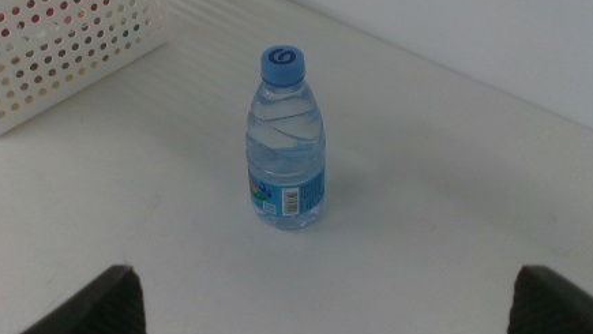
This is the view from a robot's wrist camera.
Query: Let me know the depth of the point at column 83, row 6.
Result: Its depth is about 23.4 in.
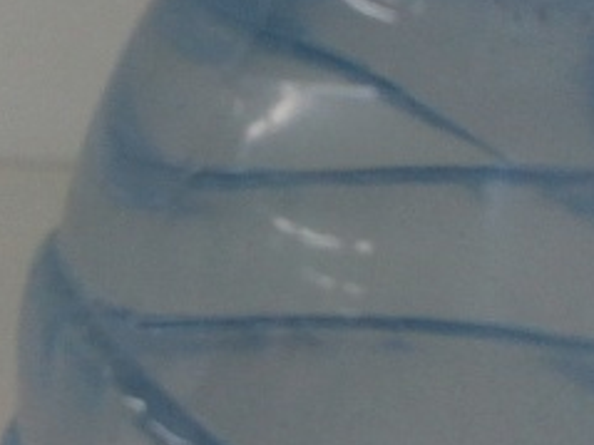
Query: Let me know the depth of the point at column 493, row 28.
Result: Its depth is about 10.7 in.
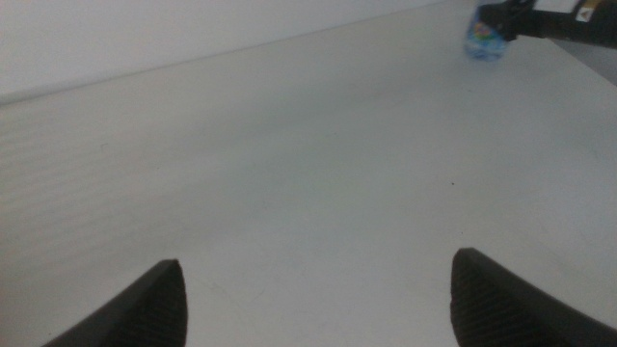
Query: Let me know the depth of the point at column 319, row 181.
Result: Its depth is about 20.6 in.
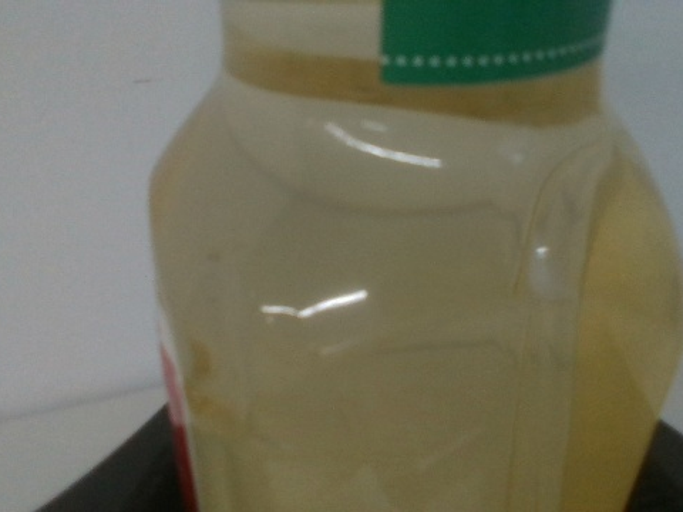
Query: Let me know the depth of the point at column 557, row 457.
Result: Its depth is about 4.2 in.
